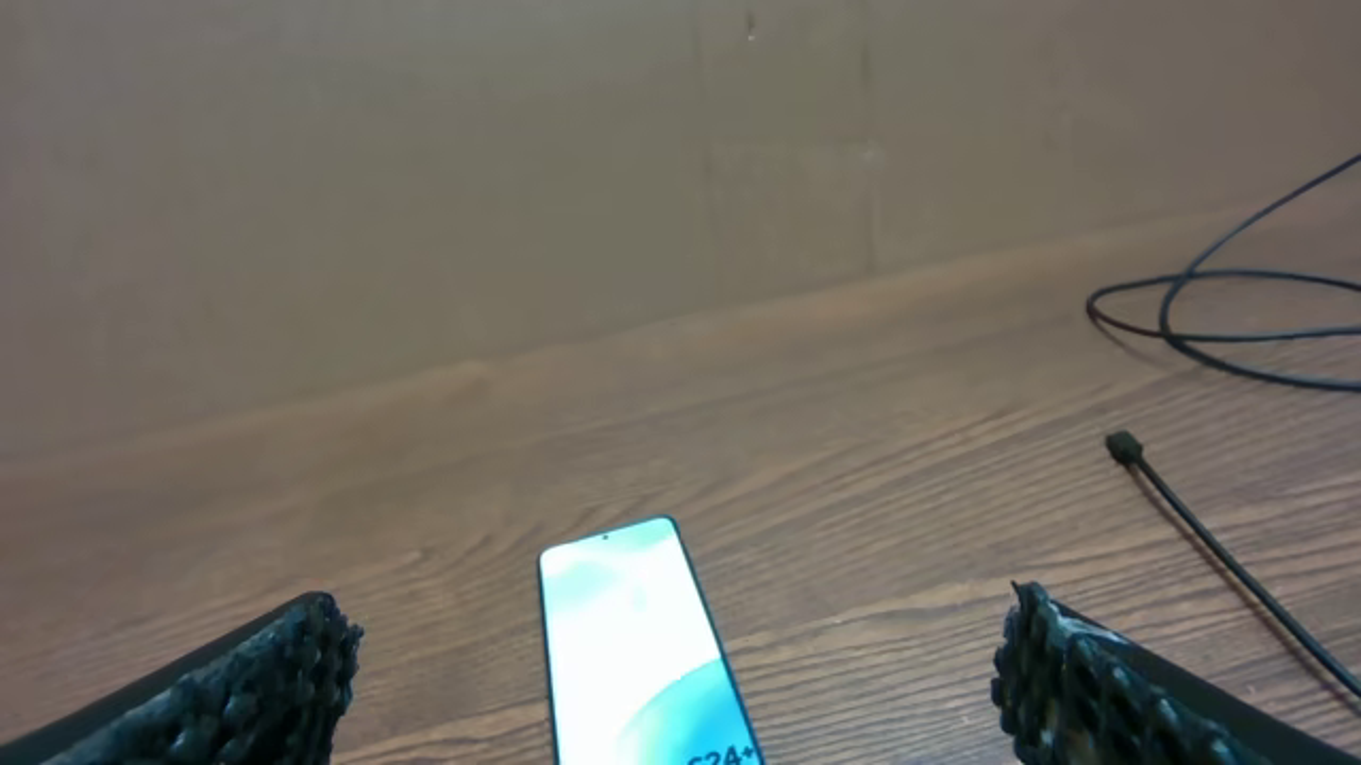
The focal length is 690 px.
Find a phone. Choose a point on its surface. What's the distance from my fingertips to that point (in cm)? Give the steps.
Where the fingertips would meet: at (675, 628), depth ≈ 9.5 cm
Phone: at (645, 698), depth ≈ 27.8 cm
Forward = object depth - fingertip depth = 27.8 - 9.5 = 18.3 cm
Right of the fingertips ≈ -1.4 cm
Down from the fingertips ≈ 9.3 cm
Total distance = √(forward² + right² + down²) = √(18.3² + (-1.4)² + 9.3²) = 20.6 cm
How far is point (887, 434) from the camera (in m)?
0.427
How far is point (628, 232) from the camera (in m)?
0.598
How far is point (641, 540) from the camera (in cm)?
35.8
